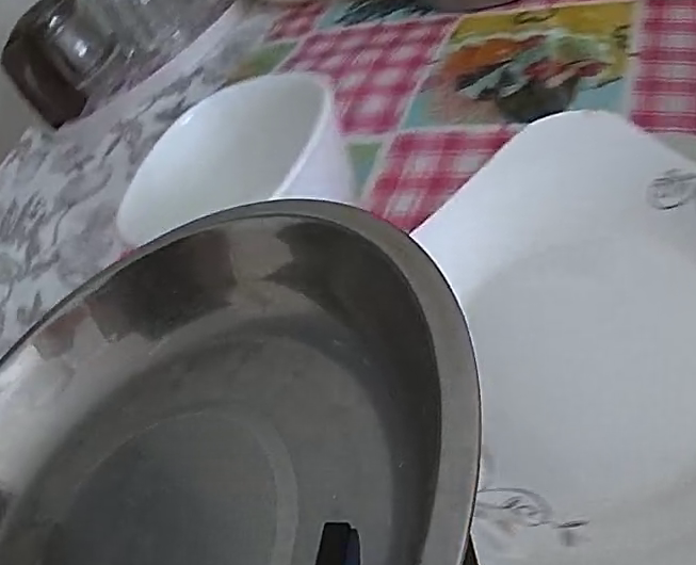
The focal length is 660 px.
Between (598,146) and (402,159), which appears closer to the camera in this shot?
(598,146)

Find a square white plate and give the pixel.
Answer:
(631,348)

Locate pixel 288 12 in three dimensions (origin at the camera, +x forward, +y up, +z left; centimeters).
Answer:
(52.2, 23.0, 5.2)

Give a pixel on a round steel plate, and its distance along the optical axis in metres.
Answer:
(161,431), 0.196 metres

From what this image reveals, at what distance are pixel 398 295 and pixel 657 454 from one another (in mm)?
107

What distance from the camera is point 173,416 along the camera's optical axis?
0.646 ft

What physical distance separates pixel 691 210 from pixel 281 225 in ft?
0.501

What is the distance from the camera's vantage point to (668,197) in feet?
0.756

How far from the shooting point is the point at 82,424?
216 mm

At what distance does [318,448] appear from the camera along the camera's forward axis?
0.535ft

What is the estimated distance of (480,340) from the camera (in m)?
0.243

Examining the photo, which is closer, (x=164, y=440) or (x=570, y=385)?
(x=164, y=440)

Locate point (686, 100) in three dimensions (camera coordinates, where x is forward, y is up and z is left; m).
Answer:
(0.277, 0.092, -0.160)

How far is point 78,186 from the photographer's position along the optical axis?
0.505 meters

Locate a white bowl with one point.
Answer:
(237, 145)

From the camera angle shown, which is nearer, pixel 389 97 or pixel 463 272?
pixel 463 272

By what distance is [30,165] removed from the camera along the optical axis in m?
0.596

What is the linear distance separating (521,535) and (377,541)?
68mm

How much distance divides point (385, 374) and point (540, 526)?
7.7cm

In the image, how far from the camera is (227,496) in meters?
0.168
